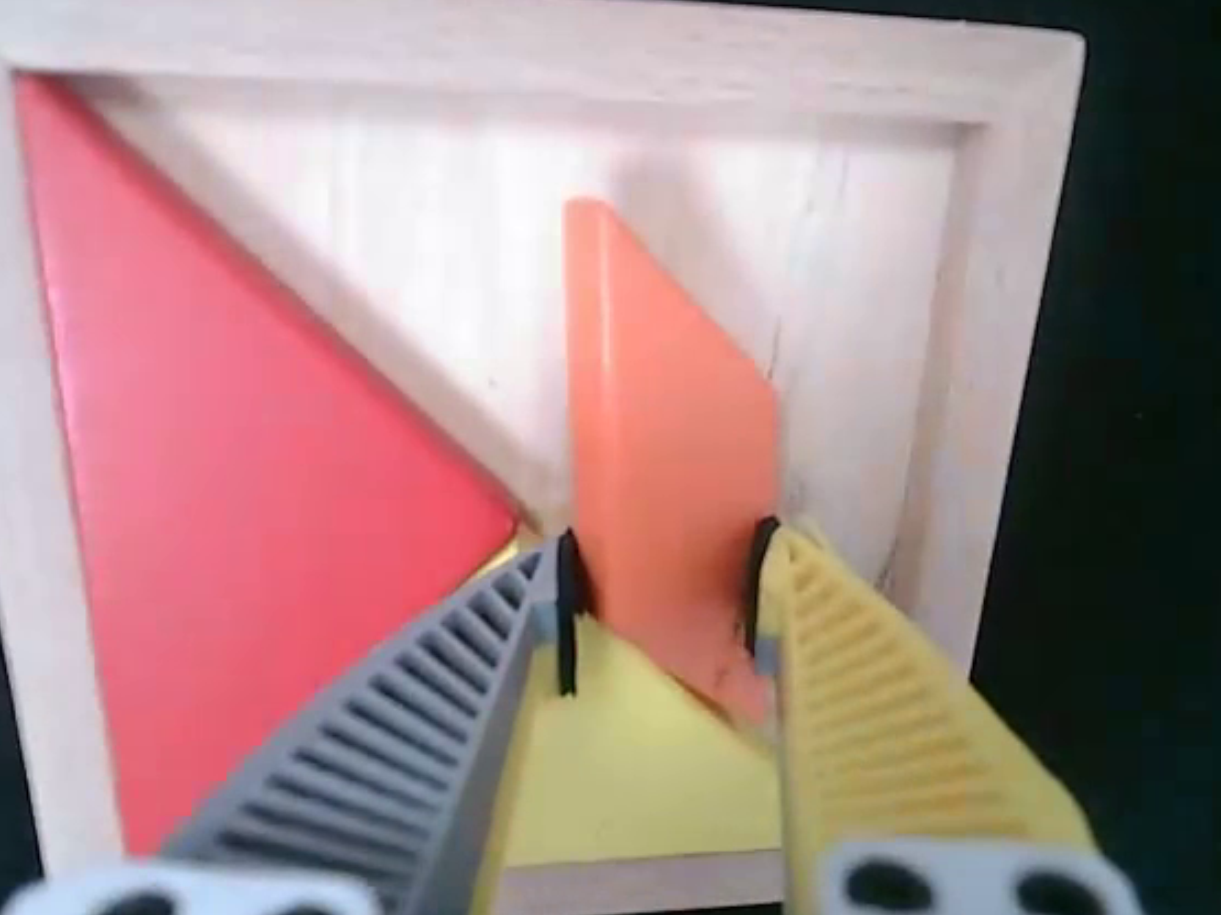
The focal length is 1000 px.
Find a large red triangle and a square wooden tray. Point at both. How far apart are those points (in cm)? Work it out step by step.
Large red triangle: pixel (212, 498), depth ≈ 11.9 cm
Square wooden tray: pixel (498, 34), depth ≈ 11.0 cm
Offset across the image ≈ 6.2 cm
Depth offset = 11.9 − 11.0 = 0.9 cm
Straight-line distance = √(offset across the image² + depth offset²) = √(6.2² + 0.9²) = 6.3 cm
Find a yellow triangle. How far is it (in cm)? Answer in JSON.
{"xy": [630, 762], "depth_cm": 13.9}
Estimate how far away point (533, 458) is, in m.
0.128
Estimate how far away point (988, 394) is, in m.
0.128
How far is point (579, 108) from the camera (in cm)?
11.4
